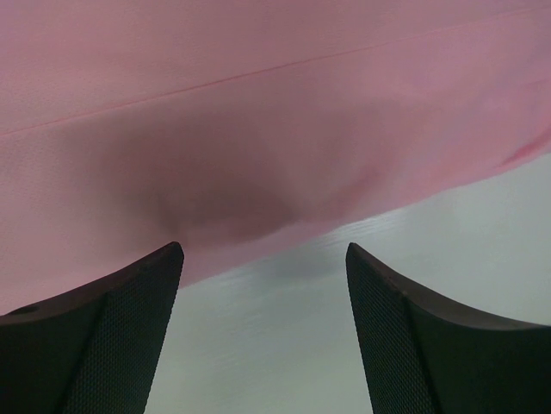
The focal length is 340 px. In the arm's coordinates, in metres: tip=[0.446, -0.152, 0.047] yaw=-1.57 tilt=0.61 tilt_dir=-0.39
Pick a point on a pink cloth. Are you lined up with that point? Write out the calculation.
Pink cloth: pixel (234, 129)
Where the gripper would land if lowered straight down: (248, 222)
Offset right in the image ≈ -0.006 m
Offset up in the image ≈ 0.048 m
Image right, in the arm's axes = (cos(yaw), sin(yaw)) = (cos(-1.57), sin(-1.57)) = (0.001, -1.000)
Image up, in the arm's axes = (-sin(yaw), cos(yaw)) = (1.000, 0.001)
Move = offset right × image right + offset up × image up = -0.006 × (0.001, -1.000) + 0.048 × (1.000, 0.001) = (0.048, 0.006) m
New position = tip + move = (0.446, -0.152) + (0.048, 0.006) = (0.494, -0.146) m
Distance to move = √(0.048² + 0.006²) = 0.048 m
Lined up (within 0.02 m)? 0.048 ≥ 0.02, so no
